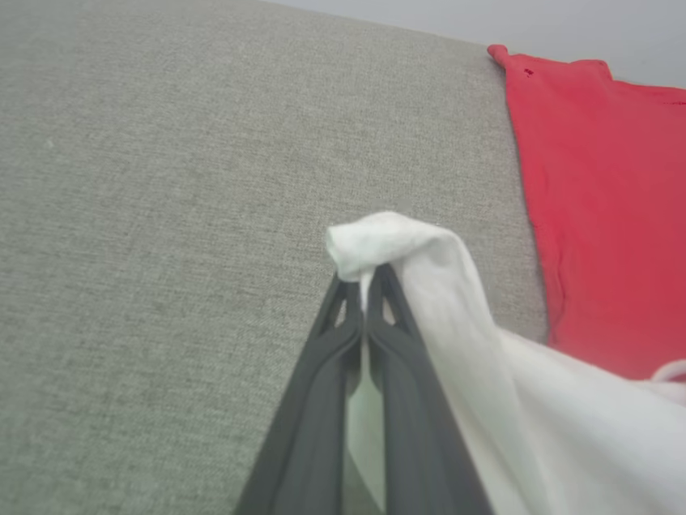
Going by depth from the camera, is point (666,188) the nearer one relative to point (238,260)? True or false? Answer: false
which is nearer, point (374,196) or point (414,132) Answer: point (374,196)
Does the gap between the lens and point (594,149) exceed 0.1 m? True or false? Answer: true
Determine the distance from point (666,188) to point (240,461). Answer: 0.258 m
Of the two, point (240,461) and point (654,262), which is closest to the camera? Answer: point (240,461)
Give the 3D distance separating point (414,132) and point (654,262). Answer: 0.140 m
